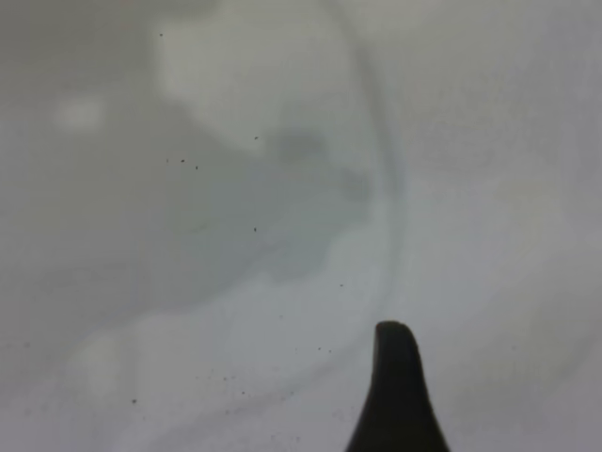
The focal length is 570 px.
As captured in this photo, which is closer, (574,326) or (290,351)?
(290,351)

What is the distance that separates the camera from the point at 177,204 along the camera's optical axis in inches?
8.04

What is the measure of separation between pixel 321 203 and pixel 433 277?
2.59 inches

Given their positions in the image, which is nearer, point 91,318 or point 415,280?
point 91,318

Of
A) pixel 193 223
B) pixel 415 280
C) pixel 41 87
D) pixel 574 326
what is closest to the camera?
pixel 41 87

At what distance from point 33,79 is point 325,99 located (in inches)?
3.77

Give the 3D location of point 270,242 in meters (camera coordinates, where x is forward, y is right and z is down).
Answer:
(0.221, -0.014, 0.004)

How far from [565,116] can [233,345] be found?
0.170 m

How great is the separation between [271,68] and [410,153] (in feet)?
0.217

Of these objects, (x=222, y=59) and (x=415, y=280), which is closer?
(x=222, y=59)

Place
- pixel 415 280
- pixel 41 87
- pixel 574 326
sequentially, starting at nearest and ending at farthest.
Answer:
pixel 41 87
pixel 415 280
pixel 574 326

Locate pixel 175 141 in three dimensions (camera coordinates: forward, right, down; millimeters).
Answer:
(197, -45, -31)

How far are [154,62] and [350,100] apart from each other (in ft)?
0.231

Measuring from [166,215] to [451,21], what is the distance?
127 mm

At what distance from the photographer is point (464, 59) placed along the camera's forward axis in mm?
224

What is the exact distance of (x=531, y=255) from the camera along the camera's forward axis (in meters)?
0.269

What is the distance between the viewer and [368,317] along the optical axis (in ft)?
0.814

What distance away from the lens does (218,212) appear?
0.689 feet

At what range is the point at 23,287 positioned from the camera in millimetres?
195

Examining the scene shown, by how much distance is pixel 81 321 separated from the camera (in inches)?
8.09

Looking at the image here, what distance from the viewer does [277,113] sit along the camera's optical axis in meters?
0.205

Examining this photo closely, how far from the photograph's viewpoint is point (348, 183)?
0.735 feet

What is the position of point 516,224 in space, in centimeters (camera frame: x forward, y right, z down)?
(26.0, 9.4, -0.4)
